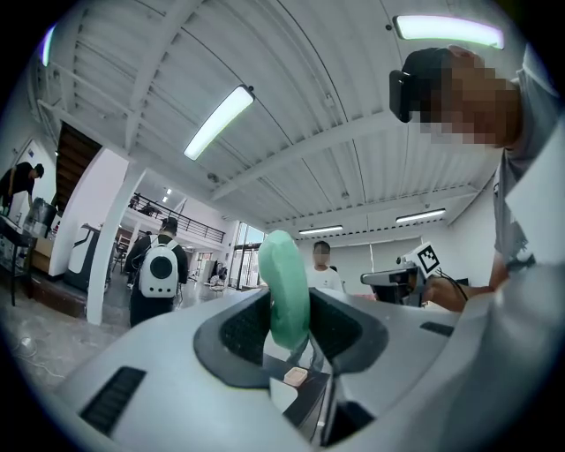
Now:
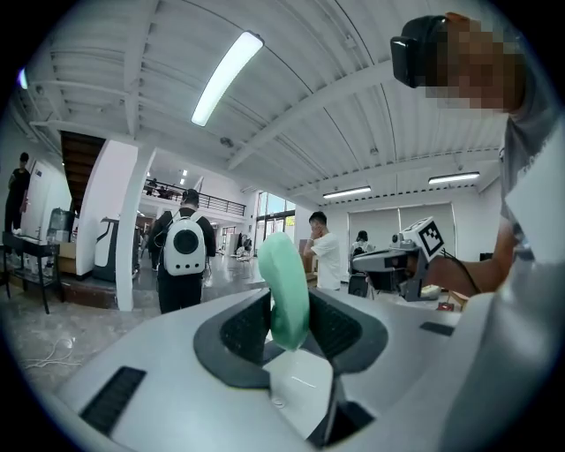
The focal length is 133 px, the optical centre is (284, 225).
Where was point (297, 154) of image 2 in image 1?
[276, 194]
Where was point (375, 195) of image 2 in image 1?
[348, 232]
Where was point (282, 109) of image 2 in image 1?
[266, 155]
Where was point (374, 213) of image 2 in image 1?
[347, 248]
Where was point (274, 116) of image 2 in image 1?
[258, 160]
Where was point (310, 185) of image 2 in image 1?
[287, 221]
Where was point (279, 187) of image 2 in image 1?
[258, 221]
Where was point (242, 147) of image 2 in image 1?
[226, 182]
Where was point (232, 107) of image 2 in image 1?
[223, 147]
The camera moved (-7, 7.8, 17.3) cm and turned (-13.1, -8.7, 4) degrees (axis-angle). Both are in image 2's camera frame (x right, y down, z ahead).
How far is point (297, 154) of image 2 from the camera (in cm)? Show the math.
In image 1: (276, 194)
Lens distortion: small
Corrected for the turn = (276, 194) rotated by (13.1, 8.7, -4) degrees = (293, 159)
Shift in y = 159 − 154 = 5 px, too small to triangulate
Depth ≈ 227.9 cm
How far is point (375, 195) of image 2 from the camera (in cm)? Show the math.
In image 1: (348, 232)
Lens distortion: too large to triangulate
Depth ≈ 370.5 cm
